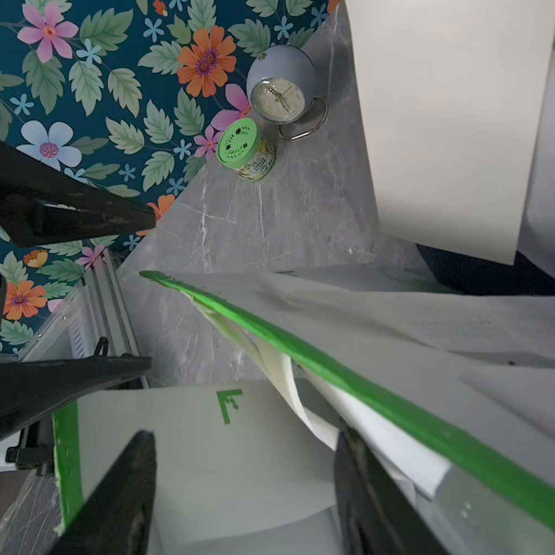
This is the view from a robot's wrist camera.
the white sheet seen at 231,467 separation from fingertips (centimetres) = 11
